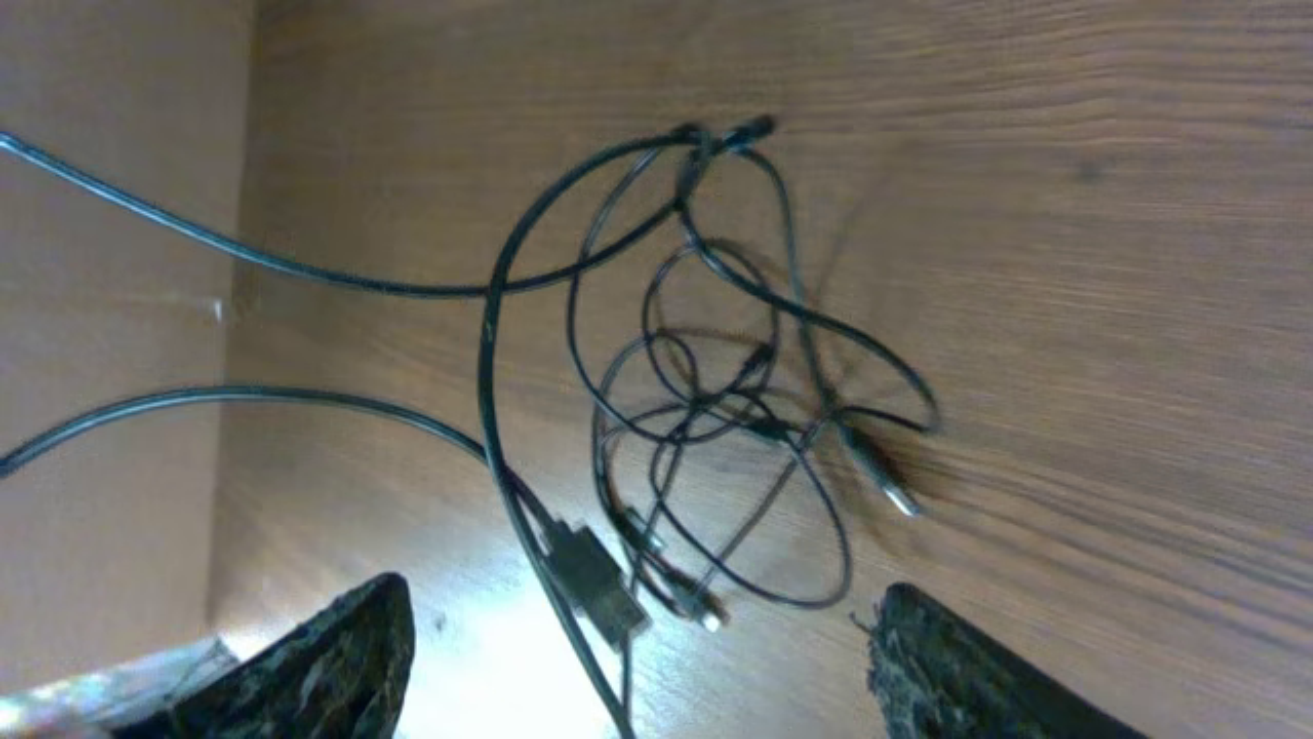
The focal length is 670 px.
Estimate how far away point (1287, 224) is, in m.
0.220
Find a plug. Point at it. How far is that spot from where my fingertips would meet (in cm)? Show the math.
Where the fingertips would meet: pixel (649, 612), depth ≈ 9.5 cm
Plug: pixel (872, 460), depth ≈ 30.2 cm
Ahead = object depth - fingertip depth = 30.2 - 9.5 = 20.7 cm
Right of the fingertips ≈ 10.1 cm
Down from the fingertips ≈ 0.7 cm
Total distance = √(ahead² + right² + down²) = √(20.7² + 10.1² + 0.7²) = 23.0 cm
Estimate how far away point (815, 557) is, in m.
0.321
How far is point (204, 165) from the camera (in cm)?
71.4
